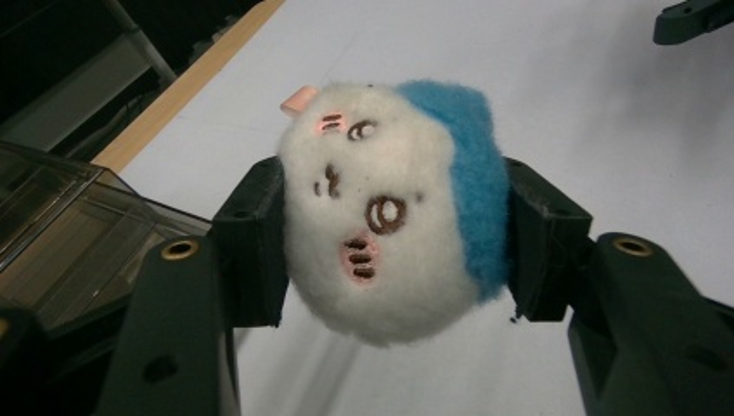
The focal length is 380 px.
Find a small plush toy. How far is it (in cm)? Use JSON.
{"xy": [399, 184], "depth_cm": 7.5}
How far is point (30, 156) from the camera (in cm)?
21.7
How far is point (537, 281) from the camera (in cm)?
7.7
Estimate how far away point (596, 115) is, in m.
0.262
